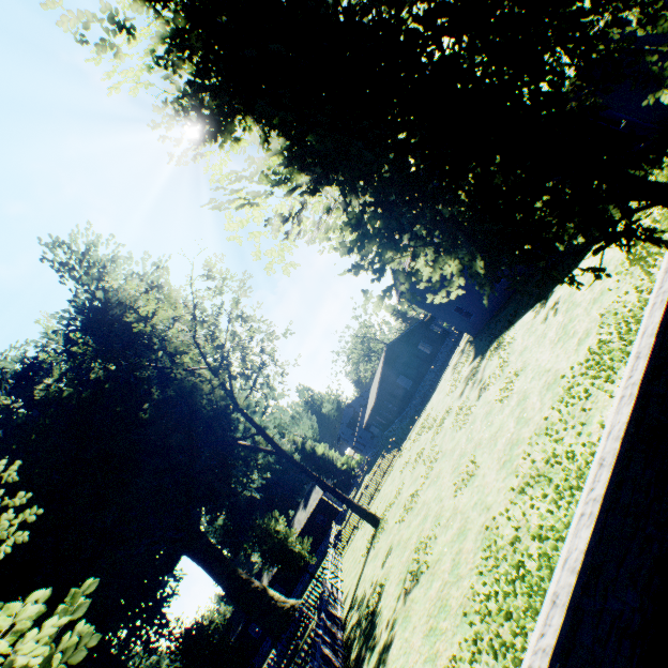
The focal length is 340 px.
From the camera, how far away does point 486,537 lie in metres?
7.23

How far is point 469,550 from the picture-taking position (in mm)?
7621

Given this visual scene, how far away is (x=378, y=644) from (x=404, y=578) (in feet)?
5.96

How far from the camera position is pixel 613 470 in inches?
147

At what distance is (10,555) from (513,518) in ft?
65.3

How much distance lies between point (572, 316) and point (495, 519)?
618 centimetres

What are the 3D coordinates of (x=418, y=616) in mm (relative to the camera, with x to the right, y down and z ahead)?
(2019, 6806, 8190)

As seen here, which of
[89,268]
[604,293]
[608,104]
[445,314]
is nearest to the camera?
[604,293]

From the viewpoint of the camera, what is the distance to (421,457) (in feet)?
64.3

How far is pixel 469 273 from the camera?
133 inches

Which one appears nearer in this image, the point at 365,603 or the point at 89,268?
the point at 365,603

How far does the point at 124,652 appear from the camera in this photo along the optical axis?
1717cm

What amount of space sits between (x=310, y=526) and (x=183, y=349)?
3903 centimetres

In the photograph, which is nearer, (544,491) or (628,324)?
(544,491)

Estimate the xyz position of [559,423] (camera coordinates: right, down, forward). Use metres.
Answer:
(4.67, 1.86, 7.09)

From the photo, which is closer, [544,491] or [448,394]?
[544,491]

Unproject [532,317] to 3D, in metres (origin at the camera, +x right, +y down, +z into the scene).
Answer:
(8.08, -0.66, 13.97)

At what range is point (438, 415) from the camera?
73.0 ft

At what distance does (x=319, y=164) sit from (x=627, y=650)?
5.43m

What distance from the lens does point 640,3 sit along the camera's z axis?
2.52 meters

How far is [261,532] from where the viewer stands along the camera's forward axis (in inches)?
1178

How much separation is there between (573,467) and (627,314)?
3.50 meters

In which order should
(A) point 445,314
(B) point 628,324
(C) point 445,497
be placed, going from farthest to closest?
(A) point 445,314
(C) point 445,497
(B) point 628,324
